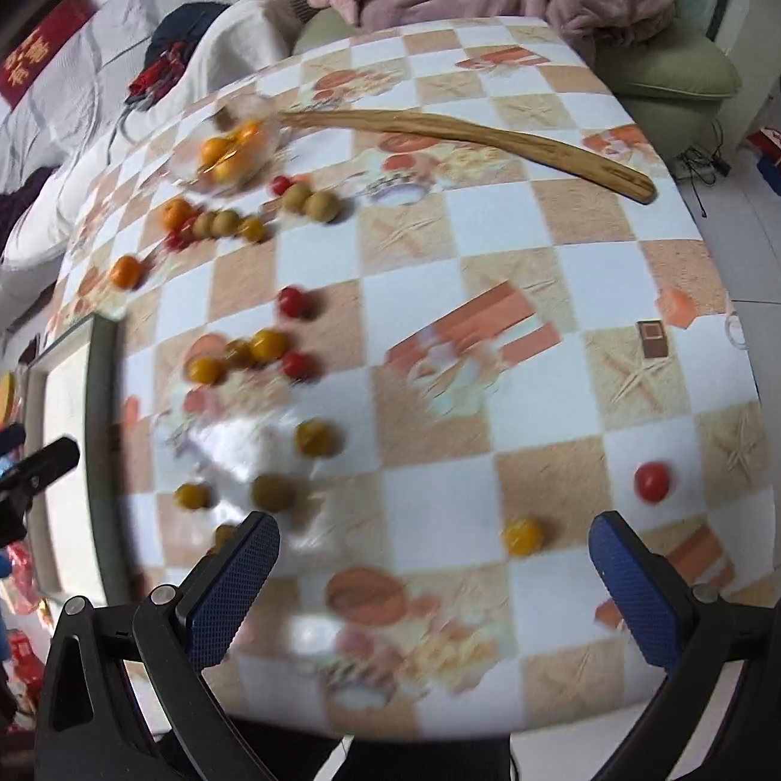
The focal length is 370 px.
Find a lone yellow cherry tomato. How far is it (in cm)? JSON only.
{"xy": [522, 536], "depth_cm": 18.2}
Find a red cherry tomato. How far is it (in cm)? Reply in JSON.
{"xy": [651, 480], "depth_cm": 17.5}
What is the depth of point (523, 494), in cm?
20.2
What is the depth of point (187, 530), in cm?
22.5
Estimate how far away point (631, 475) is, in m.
0.193
